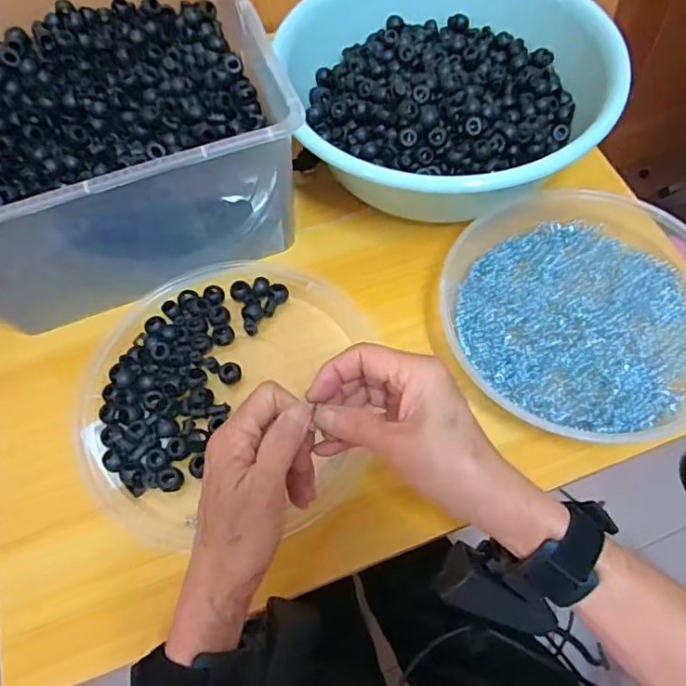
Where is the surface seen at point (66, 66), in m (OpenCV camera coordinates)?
(-0.242, -0.243, 0.522)

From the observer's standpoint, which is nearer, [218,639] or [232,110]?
[218,639]

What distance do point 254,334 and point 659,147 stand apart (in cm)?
99.9

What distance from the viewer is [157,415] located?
16.85 inches

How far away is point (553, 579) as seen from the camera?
0.908ft

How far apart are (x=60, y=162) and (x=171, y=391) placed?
0.226 m

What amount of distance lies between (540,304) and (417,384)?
0.677ft

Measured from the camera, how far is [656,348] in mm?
425

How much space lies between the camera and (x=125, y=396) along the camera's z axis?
16.98 inches

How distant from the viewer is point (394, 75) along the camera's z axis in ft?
1.716

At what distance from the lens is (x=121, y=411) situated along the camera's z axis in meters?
0.425

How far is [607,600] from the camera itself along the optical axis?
10.71 inches

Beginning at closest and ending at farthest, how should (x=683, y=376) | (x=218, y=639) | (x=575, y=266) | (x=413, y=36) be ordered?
(x=218, y=639) → (x=683, y=376) → (x=575, y=266) → (x=413, y=36)

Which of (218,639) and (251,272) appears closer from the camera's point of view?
(218,639)

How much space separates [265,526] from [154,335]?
0.762 feet

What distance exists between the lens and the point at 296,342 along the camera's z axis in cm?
46.8

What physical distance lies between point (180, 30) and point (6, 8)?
0.147 metres

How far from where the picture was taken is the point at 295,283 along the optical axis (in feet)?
1.581

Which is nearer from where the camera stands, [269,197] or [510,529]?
[510,529]

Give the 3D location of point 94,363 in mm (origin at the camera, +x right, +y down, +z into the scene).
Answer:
(-195, 18, 453)

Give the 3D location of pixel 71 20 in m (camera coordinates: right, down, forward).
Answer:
(-0.242, -0.288, 0.531)

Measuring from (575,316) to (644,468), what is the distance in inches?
22.16

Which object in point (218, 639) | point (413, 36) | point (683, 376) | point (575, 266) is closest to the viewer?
point (218, 639)
